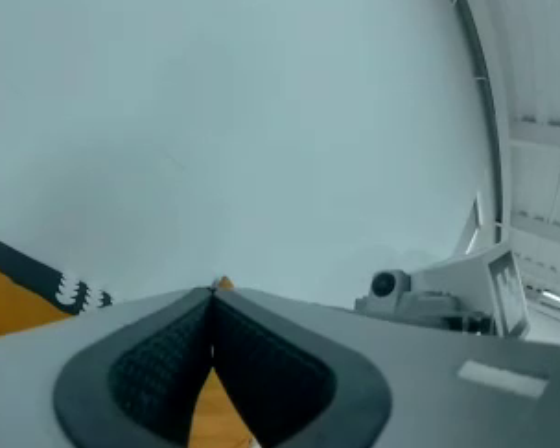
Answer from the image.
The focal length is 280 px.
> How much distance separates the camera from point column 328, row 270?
128.2 centimeters
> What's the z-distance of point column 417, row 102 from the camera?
134.3 centimeters
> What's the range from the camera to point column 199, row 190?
74.5 centimeters
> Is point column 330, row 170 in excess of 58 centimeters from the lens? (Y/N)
Y
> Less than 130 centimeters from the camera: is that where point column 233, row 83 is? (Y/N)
Y
